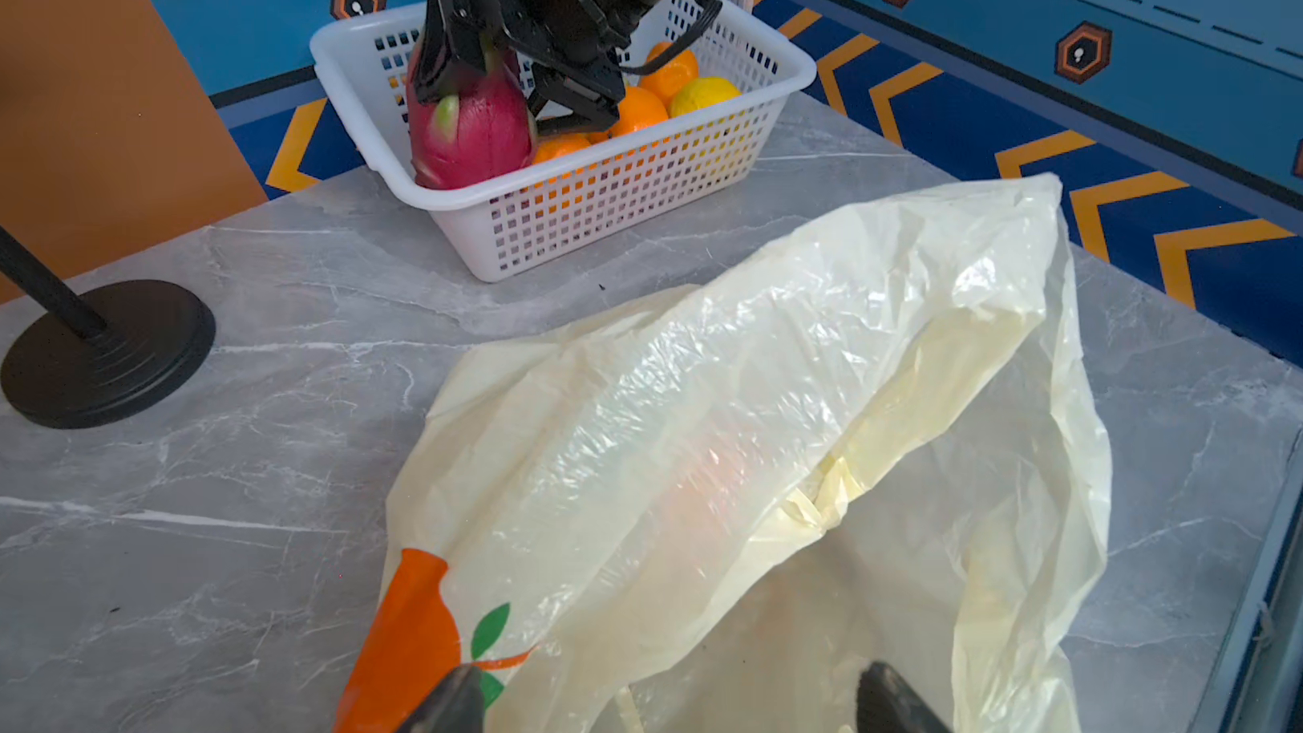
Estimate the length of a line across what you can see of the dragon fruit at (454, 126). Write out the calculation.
Actual size ≈ 7.5 cm
Edges: (410, 132), (528, 117)
Size in pixels = √((528 - 410)² + (132 - 117)²) = 119 px
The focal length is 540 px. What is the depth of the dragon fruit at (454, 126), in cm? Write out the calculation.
Depth = focal length × actual size / size in pixels = 540 × 7.5 / 119 = 34.0 cm
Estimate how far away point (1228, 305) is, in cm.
50.3
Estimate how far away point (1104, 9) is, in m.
0.470
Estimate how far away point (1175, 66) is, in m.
0.454
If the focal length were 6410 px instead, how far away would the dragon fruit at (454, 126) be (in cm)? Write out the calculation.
Depth = focal length × actual size / size in pixels = 6410 × 7.5 / 119 = 404.0 cm
